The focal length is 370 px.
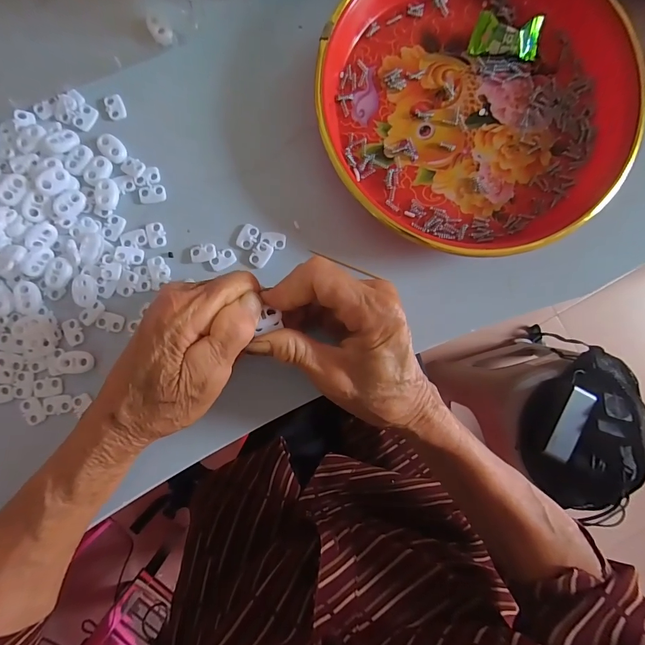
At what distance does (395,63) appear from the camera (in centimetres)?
27.7

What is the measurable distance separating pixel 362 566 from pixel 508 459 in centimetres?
51.5

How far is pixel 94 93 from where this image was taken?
0.880ft

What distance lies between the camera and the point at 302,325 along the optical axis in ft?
0.772

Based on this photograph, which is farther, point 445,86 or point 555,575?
point 445,86

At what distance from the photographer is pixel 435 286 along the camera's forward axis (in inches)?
11.58

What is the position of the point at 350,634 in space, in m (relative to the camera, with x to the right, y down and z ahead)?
(0.018, 0.206, 0.241)

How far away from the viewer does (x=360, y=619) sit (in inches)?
10.08

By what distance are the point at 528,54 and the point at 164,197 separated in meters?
0.285

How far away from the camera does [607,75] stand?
268 mm

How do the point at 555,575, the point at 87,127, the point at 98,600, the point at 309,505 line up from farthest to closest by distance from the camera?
the point at 98,600, the point at 309,505, the point at 87,127, the point at 555,575

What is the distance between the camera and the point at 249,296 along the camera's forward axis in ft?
0.666

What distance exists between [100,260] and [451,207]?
252 millimetres

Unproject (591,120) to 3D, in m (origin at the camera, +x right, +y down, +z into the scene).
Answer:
(0.200, -0.150, 0.278)

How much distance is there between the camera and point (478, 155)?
0.276 metres

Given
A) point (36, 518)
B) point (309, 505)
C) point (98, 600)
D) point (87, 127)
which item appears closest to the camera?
point (36, 518)

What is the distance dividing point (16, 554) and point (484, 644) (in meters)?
0.266

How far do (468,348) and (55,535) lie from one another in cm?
100.6

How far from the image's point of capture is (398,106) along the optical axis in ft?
0.904

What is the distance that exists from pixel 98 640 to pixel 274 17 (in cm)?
105.0

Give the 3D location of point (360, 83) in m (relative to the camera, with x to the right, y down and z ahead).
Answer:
(0.028, -0.176, 0.275)

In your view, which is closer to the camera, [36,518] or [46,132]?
[36,518]

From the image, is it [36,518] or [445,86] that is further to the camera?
[445,86]
